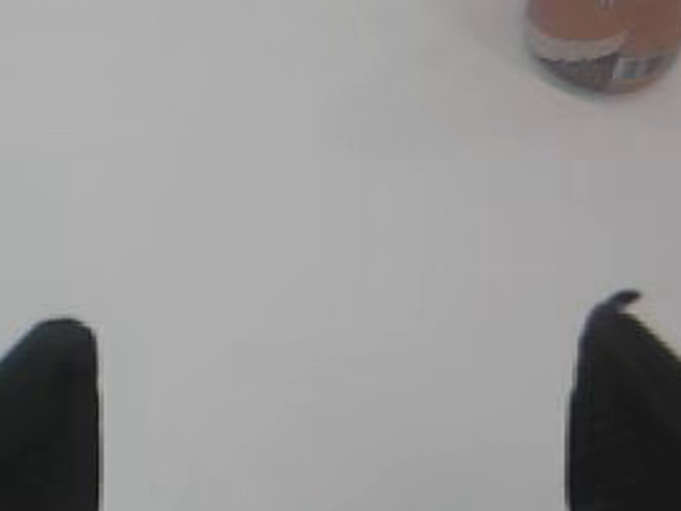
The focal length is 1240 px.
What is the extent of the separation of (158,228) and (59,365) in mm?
309

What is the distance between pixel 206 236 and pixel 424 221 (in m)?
0.07

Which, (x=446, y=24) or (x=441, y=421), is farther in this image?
(x=446, y=24)

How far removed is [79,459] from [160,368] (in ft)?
0.91

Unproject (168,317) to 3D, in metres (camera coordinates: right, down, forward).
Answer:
(-0.054, 0.019, 0.398)

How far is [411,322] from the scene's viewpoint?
401 millimetres

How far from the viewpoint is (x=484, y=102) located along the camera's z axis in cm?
44.6

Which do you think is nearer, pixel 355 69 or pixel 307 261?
pixel 307 261

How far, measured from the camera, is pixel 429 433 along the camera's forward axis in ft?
1.26

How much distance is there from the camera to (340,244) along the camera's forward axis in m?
0.41

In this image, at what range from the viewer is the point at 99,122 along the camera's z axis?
17.06 inches

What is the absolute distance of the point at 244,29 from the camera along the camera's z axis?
458 millimetres

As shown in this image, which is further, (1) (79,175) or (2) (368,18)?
(2) (368,18)

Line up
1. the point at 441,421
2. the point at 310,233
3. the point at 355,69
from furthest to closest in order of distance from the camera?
the point at 355,69 > the point at 310,233 > the point at 441,421

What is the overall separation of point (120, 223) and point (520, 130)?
14.3 cm

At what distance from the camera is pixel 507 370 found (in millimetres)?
395

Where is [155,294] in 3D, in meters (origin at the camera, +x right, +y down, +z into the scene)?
(-0.059, 0.012, 0.402)

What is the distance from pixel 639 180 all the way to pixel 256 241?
0.438 feet

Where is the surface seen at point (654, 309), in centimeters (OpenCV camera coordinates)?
(10.0, 1.7, 40.8)

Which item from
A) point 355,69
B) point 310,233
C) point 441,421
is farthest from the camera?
point 355,69

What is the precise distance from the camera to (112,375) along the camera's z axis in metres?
0.39

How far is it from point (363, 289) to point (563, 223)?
7.2 cm

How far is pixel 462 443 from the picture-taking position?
38.3 cm
